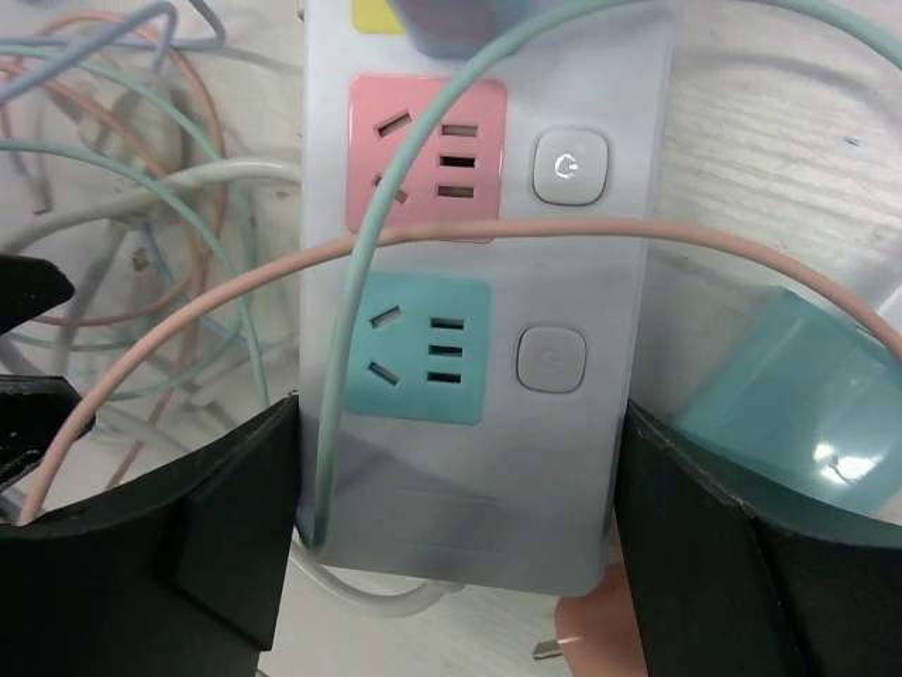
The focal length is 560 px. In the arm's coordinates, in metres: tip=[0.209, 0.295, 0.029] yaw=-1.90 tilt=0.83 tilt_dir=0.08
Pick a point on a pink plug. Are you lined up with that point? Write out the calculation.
Pink plug: pixel (592, 621)
Going straight down, the gripper lands at: (457, 414)
Error right in the picture ≈ 0.038 m
Error up in the picture ≈ -0.049 m
Picture right, in the arm's axes = (cos(yaw), sin(yaw)) = (cos(-1.90), sin(-1.90)) = (-0.323, -0.946)
Picture up, in the arm's axes = (-sin(yaw), cos(yaw)) = (0.946, -0.323)
Move = error right × picture right + error up × picture up = 0.038 × (-0.323, -0.946) + (-0.049) × (0.946, -0.323) = (-0.059, -0.020) m
New position = tip + move = (0.209, 0.295) + (-0.059, -0.020) = (0.150, 0.275) m
Length of the move = √((-0.059)² + (-0.020)²) = 0.062 m
Lined up (within 0.02 m)? 0.062 ≥ 0.02, so no
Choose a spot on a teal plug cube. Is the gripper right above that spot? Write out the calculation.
Teal plug cube: pixel (789, 409)
Going straight down, the gripper lands at: (457, 414)
Error right in the picture ≈ 0.077 m
Error up in the picture ≈ 0.008 m
Picture right, in the arm's axes = (cos(yaw), sin(yaw)) = (cos(-1.90), sin(-1.90)) = (-0.323, -0.946)
Picture up, in the arm's axes = (-sin(yaw), cos(yaw)) = (0.946, -0.323)
Move = error right × picture right + error up × picture up = 0.077 × (-0.323, -0.946) + 0.008 × (0.946, -0.323) = (-0.017, -0.075) m
New position = tip + move = (0.209, 0.295) + (-0.017, -0.075) = (0.192, 0.220) m
Length of the move = √((-0.017)² + (-0.075)²) = 0.077 m
Lined up (within 0.02 m)? 0.077 ≥ 0.02, so no
